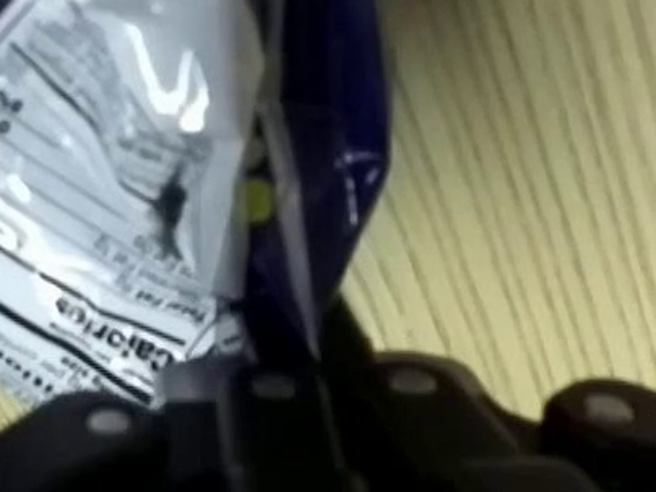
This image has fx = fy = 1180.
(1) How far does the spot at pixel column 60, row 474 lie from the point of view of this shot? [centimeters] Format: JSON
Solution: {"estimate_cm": 10.9}
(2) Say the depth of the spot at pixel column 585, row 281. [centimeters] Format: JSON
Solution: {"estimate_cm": 22.4}
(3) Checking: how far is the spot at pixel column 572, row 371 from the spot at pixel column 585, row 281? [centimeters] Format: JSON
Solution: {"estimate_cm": 2.3}
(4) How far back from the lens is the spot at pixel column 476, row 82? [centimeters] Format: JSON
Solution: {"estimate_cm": 20.0}
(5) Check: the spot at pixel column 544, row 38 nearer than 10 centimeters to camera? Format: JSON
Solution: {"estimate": false}
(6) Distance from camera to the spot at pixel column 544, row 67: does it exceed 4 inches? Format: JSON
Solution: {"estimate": true}
